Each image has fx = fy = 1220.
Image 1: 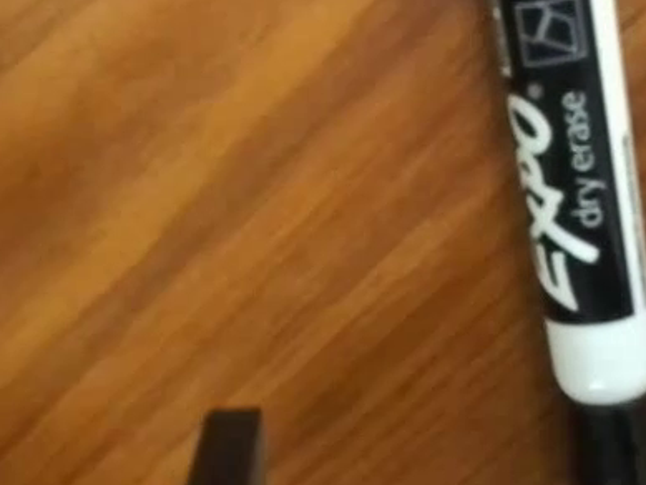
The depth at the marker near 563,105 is 0.187m.
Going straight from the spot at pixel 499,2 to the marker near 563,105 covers 0.019m.
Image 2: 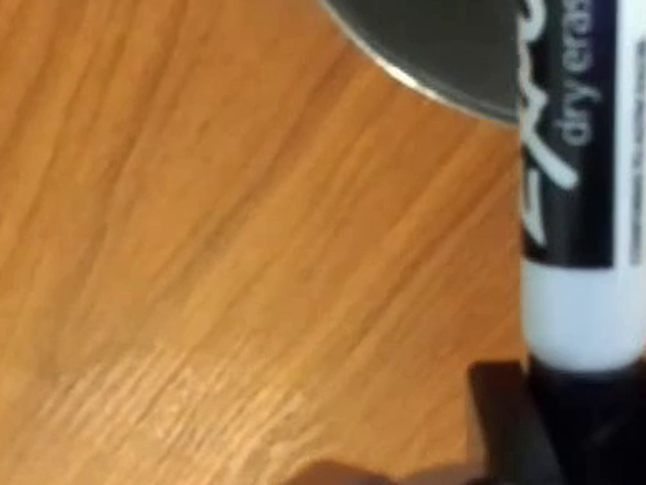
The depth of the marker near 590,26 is 0.142m.
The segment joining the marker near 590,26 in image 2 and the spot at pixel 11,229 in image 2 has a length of 0.190m.
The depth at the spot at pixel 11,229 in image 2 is 0.298m.
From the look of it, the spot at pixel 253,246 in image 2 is 0.295m from the camera.
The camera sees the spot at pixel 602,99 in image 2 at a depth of 0.145m.
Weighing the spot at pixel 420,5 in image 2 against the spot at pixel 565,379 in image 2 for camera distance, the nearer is the spot at pixel 565,379 in image 2.
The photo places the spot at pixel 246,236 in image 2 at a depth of 0.293m.
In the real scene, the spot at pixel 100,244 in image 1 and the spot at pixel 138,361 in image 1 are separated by 0.021m, point to point.
